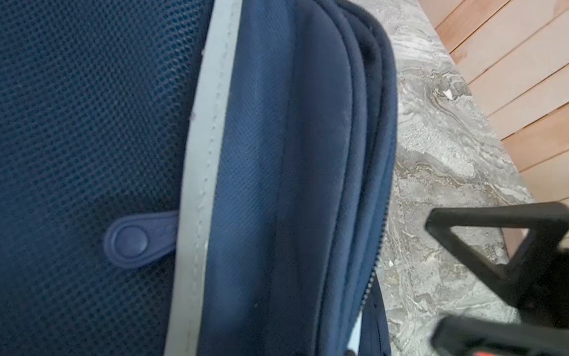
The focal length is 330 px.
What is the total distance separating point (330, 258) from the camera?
91mm

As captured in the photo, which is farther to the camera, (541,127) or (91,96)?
(541,127)

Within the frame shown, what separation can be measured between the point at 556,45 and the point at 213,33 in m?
0.603

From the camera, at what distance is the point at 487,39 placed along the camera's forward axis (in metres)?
0.550

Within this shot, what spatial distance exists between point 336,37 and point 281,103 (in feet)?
0.085

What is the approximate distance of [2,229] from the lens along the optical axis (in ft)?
0.338

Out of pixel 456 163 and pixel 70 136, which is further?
pixel 456 163

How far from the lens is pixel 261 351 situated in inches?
4.20

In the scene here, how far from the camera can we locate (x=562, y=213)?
0.523ft

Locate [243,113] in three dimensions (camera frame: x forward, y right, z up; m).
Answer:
(0.107, -0.012, 0.019)

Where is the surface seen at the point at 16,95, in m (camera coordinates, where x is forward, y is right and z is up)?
(0.110, -0.080, 0.023)

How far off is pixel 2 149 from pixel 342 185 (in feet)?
0.328

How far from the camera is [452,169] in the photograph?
1.414ft

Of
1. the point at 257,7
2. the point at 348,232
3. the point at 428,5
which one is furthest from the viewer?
the point at 428,5

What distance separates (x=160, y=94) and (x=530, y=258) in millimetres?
200

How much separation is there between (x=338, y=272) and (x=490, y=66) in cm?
62.9

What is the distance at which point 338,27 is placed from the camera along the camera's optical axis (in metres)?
0.101

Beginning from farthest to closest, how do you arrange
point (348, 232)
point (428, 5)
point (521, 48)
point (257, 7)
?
1. point (428, 5)
2. point (521, 48)
3. point (257, 7)
4. point (348, 232)

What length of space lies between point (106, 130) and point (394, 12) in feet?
1.704

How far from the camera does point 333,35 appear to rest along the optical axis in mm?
101

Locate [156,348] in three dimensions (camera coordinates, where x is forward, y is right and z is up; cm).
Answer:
(10.6, -3.8, -4.9)

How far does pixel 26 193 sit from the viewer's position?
10.4 cm

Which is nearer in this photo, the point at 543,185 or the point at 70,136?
the point at 70,136
